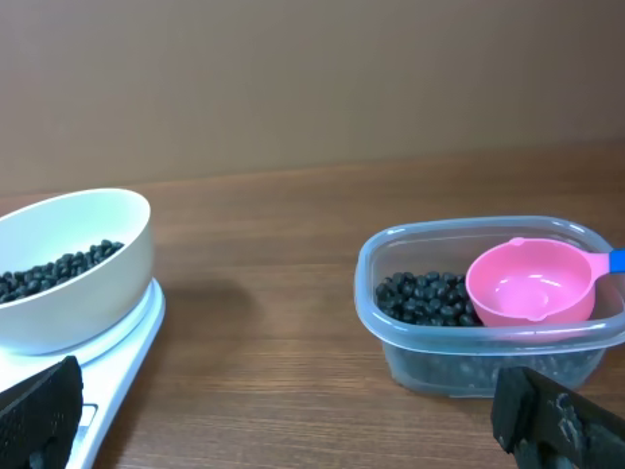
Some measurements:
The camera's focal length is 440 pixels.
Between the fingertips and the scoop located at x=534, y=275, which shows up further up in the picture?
the scoop located at x=534, y=275
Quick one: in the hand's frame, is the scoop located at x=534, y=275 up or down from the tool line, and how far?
down 8.3 cm
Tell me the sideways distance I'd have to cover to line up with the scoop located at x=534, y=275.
right 16.2 cm
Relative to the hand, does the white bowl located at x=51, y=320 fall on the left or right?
left
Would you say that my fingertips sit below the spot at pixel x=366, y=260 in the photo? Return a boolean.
true
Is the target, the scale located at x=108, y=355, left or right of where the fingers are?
left
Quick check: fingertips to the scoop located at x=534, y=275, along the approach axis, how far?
18.5 cm
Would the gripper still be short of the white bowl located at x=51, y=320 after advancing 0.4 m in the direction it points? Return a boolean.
false
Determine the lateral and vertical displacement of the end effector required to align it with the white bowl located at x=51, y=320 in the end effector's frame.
left 16.0 cm, down 10.4 cm
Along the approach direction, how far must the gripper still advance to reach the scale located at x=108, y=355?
18.5 cm
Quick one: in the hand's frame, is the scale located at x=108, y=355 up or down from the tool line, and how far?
down 15.4 cm
